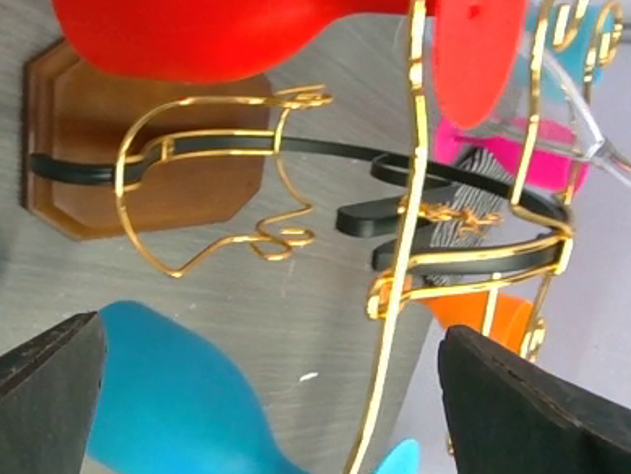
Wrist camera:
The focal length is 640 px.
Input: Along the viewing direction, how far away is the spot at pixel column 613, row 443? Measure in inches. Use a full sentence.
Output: The camera sees the spot at pixel column 613, row 443 at a depth of 3 inches.
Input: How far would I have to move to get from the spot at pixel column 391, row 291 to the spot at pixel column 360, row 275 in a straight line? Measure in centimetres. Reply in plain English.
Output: Straight-line distance, the spot at pixel column 391, row 291 to the spot at pixel column 360, row 275: 53 centimetres.
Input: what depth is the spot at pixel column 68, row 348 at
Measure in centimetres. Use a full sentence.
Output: The camera is separated from the spot at pixel column 68, row 348 by 12 centimetres.
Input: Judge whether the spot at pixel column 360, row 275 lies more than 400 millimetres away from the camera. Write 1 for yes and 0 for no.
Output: 1
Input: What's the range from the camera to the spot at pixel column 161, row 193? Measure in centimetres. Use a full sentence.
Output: The camera sees the spot at pixel column 161, row 193 at a depth of 46 centimetres.
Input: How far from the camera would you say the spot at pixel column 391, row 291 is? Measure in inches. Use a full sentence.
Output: Measured from the camera, the spot at pixel column 391, row 291 is 9 inches away.
